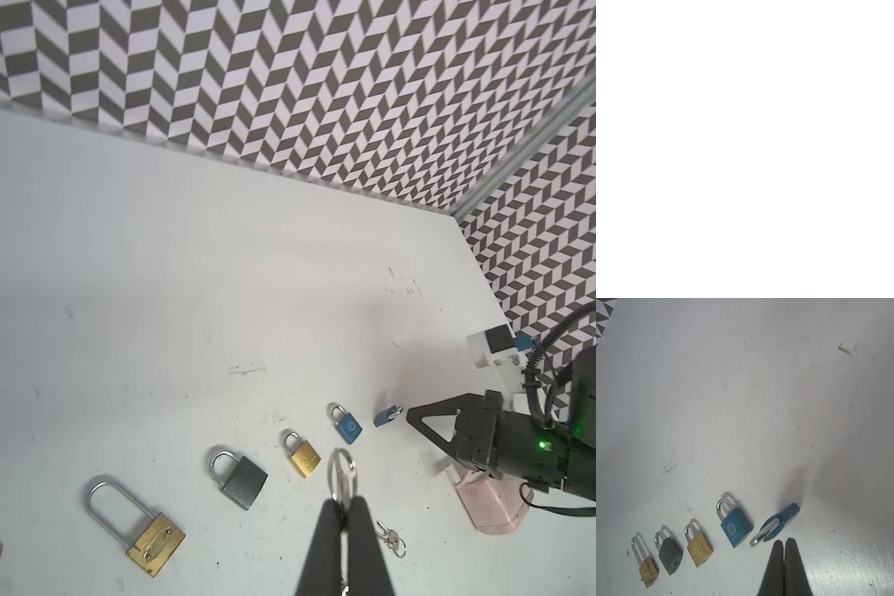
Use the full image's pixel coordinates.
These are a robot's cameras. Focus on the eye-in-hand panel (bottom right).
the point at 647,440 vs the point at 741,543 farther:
The point at 647,440.
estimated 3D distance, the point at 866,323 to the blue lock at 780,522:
13.2 centimetres.
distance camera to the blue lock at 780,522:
11.2 centimetres.
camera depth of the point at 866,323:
9.1 centimetres.
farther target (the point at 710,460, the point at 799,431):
The point at 710,460.
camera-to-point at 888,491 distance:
8.2 centimetres.
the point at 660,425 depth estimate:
25.7 centimetres.
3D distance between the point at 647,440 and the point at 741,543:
20.5 centimetres.
